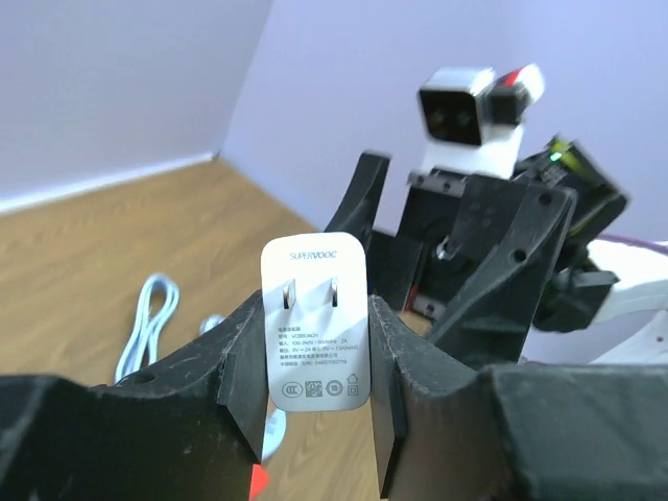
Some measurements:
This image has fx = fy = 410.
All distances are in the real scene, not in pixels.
> Estimate the distance that separates point (x=266, y=285) and point (x=181, y=97).
roughly 742 mm
> distance from camera to point (x=193, y=470)?
Point (x=193, y=470) sits about 67 mm away.
> Estimate, in the real 3D scene, the distance from point (x=639, y=442) to point (x=193, y=470).
Just about 63 mm.
> What's the camera depth reading for point (x=271, y=195)?
That's 922 mm.
> how far is it point (x=271, y=195) to point (x=556, y=215)
About 773 mm, straight-line.
> Estimate depth: point (x=266, y=285).
Estimated at 125 mm.
> Give me the range from the camera to point (x=181, y=97).
Approximately 749 mm.
> Say which is nearer to the lens: point (x=221, y=365) or point (x=556, y=215).
Looks like point (x=221, y=365).
